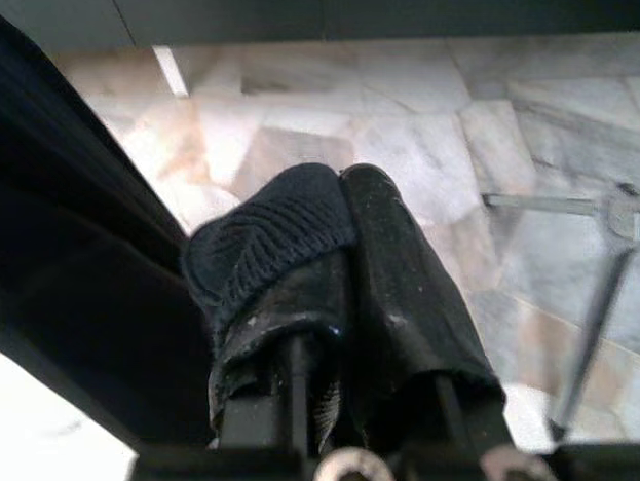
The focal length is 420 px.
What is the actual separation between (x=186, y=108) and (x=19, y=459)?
812mm

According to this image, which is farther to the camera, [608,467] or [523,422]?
[523,422]

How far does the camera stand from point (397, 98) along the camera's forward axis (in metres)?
1.04

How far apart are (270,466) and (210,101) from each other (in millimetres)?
1120

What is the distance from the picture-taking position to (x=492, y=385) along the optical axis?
0.269 ft

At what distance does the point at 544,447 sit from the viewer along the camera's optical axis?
67.1cm

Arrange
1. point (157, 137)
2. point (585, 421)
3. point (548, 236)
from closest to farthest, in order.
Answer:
point (585, 421) < point (548, 236) < point (157, 137)

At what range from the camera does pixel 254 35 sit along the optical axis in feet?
2.77

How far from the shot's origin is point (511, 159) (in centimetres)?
93.7

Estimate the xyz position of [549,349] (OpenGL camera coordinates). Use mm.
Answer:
(411, -197, -747)

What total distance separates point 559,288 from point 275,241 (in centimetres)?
87.6

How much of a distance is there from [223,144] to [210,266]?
0.99 m

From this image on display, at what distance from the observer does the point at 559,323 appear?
769mm

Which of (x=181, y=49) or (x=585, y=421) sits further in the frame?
(x=181, y=49)

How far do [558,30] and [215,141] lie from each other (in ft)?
2.52

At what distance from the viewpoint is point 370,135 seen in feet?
3.26

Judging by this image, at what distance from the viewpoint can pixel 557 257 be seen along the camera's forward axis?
0.83 m

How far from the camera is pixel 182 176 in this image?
97.1cm

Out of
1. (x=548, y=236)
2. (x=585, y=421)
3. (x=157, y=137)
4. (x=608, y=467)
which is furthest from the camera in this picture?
(x=157, y=137)

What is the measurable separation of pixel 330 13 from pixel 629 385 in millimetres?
860

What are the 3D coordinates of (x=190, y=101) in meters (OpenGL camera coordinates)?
(-0.336, 0.361, -1.076)

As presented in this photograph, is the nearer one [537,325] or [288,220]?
[288,220]

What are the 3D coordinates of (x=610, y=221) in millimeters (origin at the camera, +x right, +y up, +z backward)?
(354, 23, -504)
